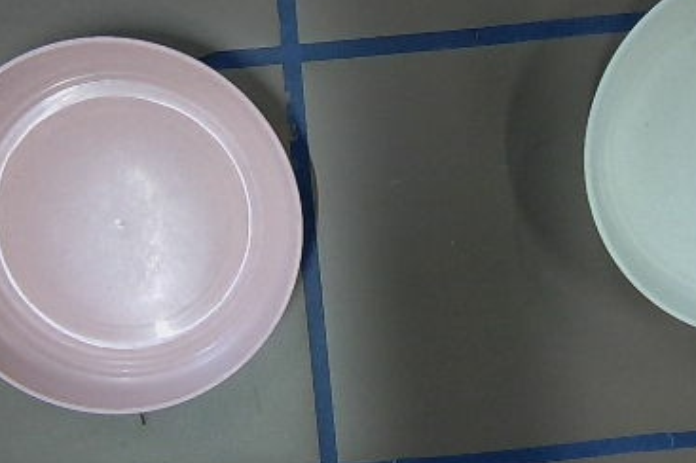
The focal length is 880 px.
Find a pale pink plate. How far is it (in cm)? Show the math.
Pixel: (109, 207)
Endpoints: (109, 38), (109, 412)
Apparent size = 412 - 38 = 374 px
Real size ~ 20.5 cm
Distance from the camera = focal length * real size / apparent size = 880 * 20.5 / 374 = 48.2 cm
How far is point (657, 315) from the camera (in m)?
0.498
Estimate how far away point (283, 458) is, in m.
0.506
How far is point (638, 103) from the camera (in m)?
0.473
